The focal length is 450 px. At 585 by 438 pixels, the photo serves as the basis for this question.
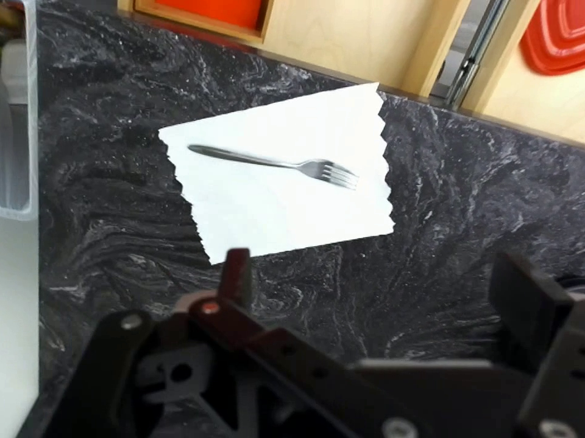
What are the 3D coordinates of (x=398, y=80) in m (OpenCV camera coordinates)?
(0.149, -0.195, 0.631)

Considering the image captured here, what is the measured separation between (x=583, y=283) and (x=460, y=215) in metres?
0.219

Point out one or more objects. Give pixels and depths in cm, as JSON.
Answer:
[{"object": "grey metal fork", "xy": [262, 162], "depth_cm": 52.1}, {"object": "dark marbled counter", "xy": [111, 244], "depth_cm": 57.7}, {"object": "white paper napkin", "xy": [274, 210], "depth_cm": 55.7}, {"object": "pale wooden drawer", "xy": [347, 36], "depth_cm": 59.9}, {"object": "red lid", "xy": [584, 27], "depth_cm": 59.3}]

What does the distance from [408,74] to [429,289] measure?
301 millimetres

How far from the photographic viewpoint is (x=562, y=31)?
0.596 metres

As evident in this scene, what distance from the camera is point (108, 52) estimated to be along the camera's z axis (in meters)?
0.453

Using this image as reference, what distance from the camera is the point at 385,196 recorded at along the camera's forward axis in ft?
1.796

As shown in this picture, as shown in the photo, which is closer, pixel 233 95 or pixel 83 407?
pixel 83 407

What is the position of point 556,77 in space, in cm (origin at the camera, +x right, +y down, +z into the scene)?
(37.1, -19.9, 63.4)

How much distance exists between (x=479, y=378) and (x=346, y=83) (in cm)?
42.4

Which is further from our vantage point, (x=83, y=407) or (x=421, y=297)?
(x=421, y=297)

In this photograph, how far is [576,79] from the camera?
0.636m

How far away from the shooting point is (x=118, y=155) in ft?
1.680

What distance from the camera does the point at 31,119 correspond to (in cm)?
52.0

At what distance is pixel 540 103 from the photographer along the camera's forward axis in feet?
2.146

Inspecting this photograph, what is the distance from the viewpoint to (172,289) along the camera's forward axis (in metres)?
0.619

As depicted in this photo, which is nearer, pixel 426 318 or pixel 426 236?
pixel 426 236

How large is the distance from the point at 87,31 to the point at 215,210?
234 millimetres
